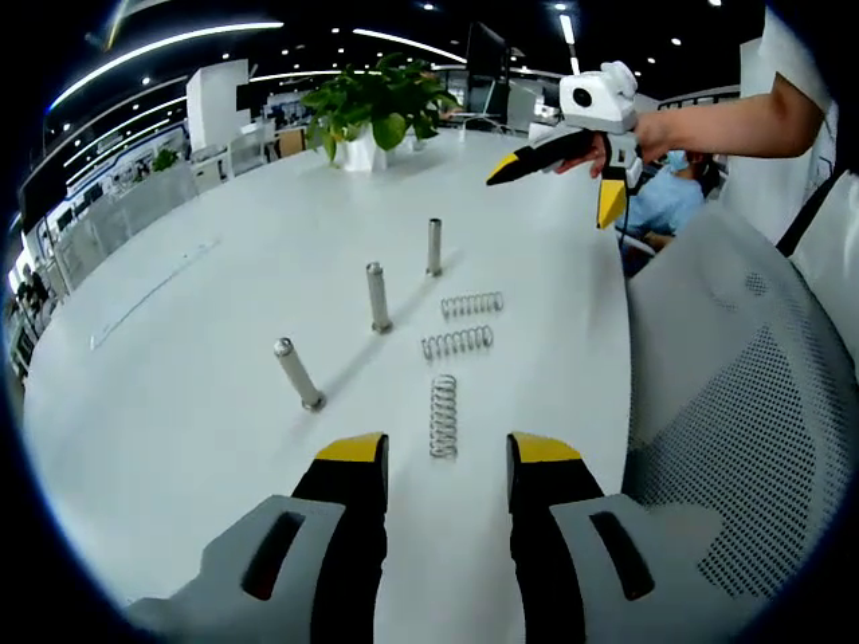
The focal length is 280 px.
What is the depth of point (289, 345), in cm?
13.4
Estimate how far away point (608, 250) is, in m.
0.361
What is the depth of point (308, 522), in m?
0.051
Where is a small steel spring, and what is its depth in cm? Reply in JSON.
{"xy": [481, 302], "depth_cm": 25.5}
